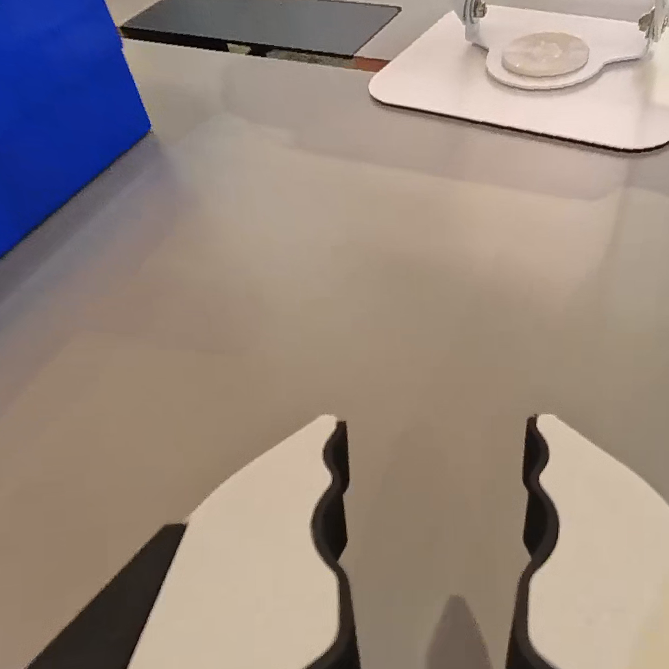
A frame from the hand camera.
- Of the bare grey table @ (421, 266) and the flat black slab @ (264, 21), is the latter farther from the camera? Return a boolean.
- true
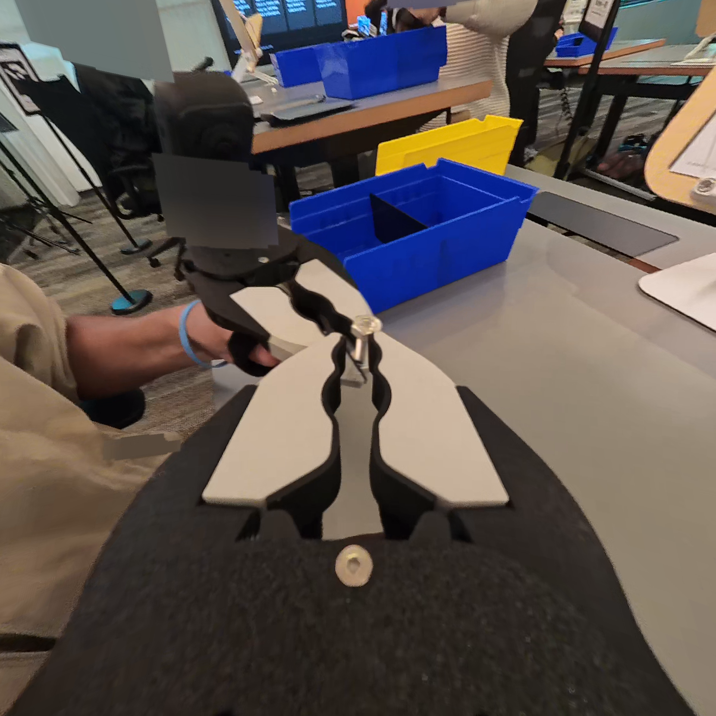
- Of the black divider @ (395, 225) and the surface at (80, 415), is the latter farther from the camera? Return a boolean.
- false
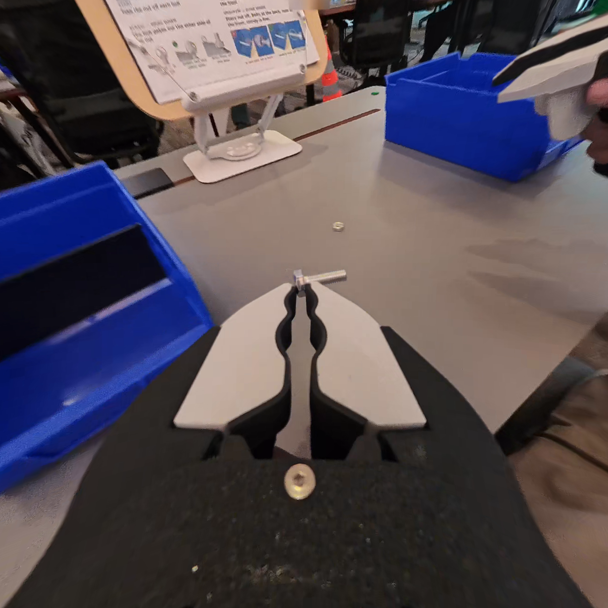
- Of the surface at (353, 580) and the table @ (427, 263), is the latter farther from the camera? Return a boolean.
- true
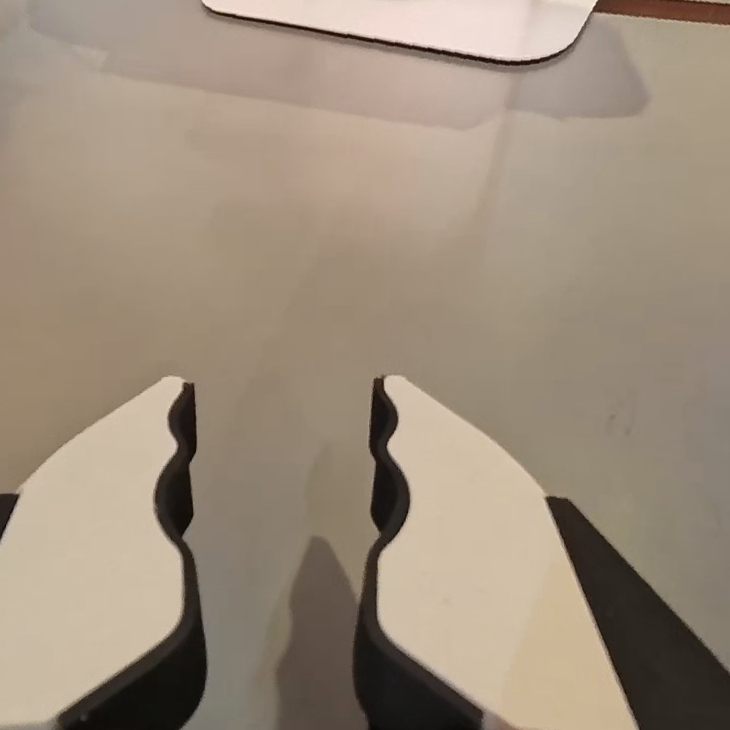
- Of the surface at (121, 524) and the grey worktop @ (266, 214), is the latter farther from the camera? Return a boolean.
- true
